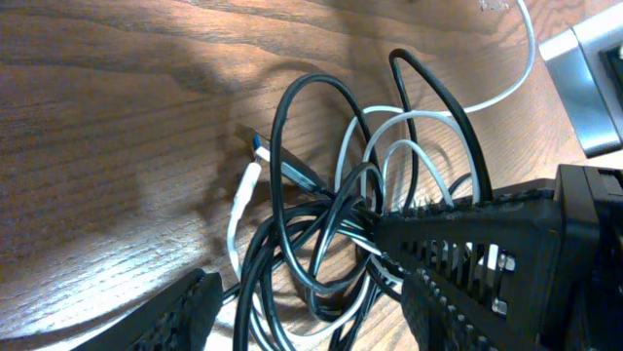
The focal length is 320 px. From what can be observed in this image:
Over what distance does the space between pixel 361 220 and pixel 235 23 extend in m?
0.112

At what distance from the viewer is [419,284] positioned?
94mm

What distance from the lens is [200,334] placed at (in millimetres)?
89

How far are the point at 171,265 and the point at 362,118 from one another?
0.126 metres

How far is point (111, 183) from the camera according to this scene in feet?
0.365

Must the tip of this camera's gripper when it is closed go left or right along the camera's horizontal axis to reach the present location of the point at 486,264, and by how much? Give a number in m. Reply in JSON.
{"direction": "right", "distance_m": 0.067}

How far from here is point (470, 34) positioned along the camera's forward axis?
30.4 centimetres

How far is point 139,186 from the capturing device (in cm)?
11.7

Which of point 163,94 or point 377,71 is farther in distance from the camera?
point 377,71

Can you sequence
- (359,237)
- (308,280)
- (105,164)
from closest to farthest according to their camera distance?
(105,164)
(308,280)
(359,237)

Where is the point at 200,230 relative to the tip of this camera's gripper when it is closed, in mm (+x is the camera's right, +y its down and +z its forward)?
(-47, -11, 37)

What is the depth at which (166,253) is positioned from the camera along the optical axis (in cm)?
12.4

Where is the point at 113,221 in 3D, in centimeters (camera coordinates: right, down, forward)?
(-7.1, 1.6, 11.2)

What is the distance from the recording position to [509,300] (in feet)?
0.371

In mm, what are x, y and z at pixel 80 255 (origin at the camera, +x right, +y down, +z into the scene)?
(-79, 27, 105)

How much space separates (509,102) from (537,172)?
0.156 metres

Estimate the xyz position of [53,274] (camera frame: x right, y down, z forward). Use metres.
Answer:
(-0.084, 0.032, 0.101)

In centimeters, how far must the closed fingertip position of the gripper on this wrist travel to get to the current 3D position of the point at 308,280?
4.1

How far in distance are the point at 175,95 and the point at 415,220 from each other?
116 mm

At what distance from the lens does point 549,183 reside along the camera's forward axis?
13.1 centimetres

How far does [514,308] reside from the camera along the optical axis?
11.2 centimetres

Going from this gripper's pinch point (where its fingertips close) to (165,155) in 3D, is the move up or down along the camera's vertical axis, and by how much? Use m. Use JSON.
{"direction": "up", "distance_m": 0.042}

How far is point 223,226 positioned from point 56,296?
0.198 ft

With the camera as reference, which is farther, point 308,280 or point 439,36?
point 439,36

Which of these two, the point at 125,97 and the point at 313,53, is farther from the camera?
the point at 313,53

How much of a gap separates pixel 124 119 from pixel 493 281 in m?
0.149

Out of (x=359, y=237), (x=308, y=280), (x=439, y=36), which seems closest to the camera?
(x=308, y=280)
